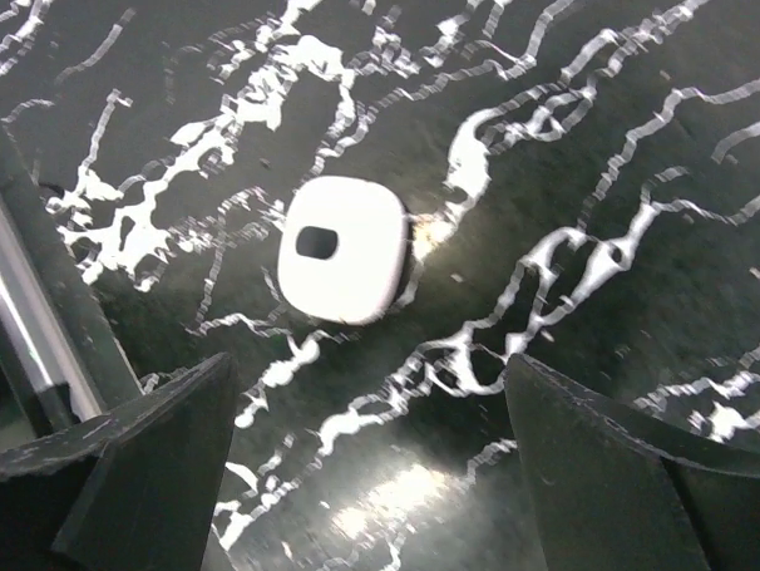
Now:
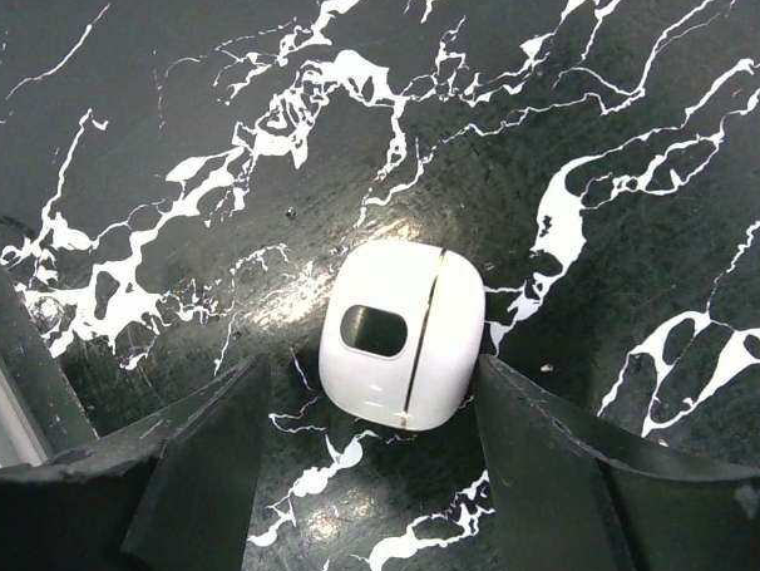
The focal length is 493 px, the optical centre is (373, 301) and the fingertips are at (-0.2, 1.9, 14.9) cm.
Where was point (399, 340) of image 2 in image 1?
[332, 247]
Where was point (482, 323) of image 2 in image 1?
[404, 241]
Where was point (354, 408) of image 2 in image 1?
[305, 307]
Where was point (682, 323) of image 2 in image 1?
[559, 236]
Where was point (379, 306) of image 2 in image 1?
[321, 226]
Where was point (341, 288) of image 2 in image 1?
[294, 213]
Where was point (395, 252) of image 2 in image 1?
[335, 184]
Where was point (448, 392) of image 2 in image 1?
[377, 292]
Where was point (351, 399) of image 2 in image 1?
[303, 299]
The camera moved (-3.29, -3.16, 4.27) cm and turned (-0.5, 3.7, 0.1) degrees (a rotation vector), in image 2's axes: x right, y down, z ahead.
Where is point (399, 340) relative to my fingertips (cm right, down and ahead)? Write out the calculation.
Match in image 1: (332, 247)
Lens distortion: small
Corrected for the turn = (332, 247) rotated by (0.5, -3.7, -0.1) degrees = (300, 242)
Disparity in x = 300 − 399 = -99 px
Pixels from centre = 300 − 373 = -73 px
Depth = (focal length × move right − pixels from centre × move ahead) / disparity = (493 × (-3.29) − (-73) × 4.27) / (-99) = (-1621.97 − (-311.71)) / (-99) = -1310.26 / (-99) = 13.2 cm
Right of the camera = (x − centre x) × depth / focal length = (399 − 373) × 13.2 / 493 = 0.7 cm
Down from the camera = (y − centre y) × depth / focal length = (340 − 301) × 13.2 / 493 = 1.0 cm
From the fingertips = (right, down, depth) − fingertips = (0.7, 1.0, 13.2) − (-0.2, 1.9, 14.9) = (0.9, -0.9, -1.7) cm
If I closed now, would that point be between the fingertips? no
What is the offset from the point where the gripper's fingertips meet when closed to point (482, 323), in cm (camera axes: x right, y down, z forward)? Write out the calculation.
Match in image 1: (404, 241)
Lens distortion: small
Corrected for the turn = (404, 241) rotated by (0.5, -3.7, -0.1) degrees = (372, 237)
Disparity in x = 372 − 482 = -110 px
Pixels from centre = 372 − 373 = -1 px
Depth = (focal length × move right − pixels from centre × move ahead) / disparity = (493 × (-3.29) − (-1) × 4.27) / (-110) = (-1621.97 − (-4.27)) / (-110) = -1617.7 / (-110) = 14.7 cm
Right of the camera = (x − centre x) × depth / focal length = (482 − 373) × 14.7 / 493 = 3.3 cm
Down from the camera = (y − centre y) × depth / focal length = (323 − 301) × 14.7 / 493 = 0.7 cm
From the fingertips = (right, down, depth) − fingertips = (3.3, 0.7, 14.7) − (-0.2, 1.9, 14.9) = (3.5, -1.2, -0.2) cm
If I closed now, would that point be between the fingertips? maybe
